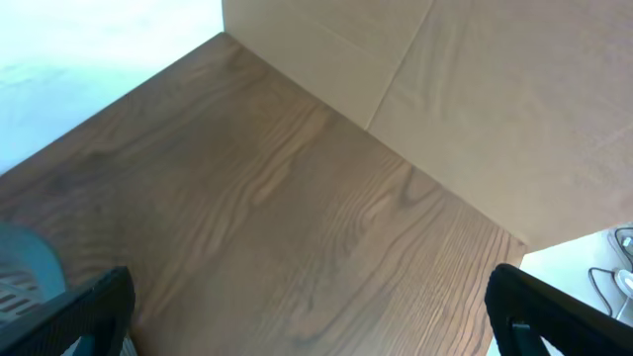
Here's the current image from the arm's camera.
What's the depth of the surface at (323, 22) in this frame in cm? Number only.
Answer: 55.8
depth from camera for the surface at (575, 37)
(in cm) Number only.
Answer: 36.0
I'd like to know the distance between the surface at (295, 177) and the surface at (387, 120). (in cm) Number only.
Answer: 21.1
What is the distance between the camera and the surface at (88, 18) in cm? Number only.
Answer: 49.8
I want to know how far the surface at (387, 120) is from the camera. (in cm) Number only.
Answer: 62.5
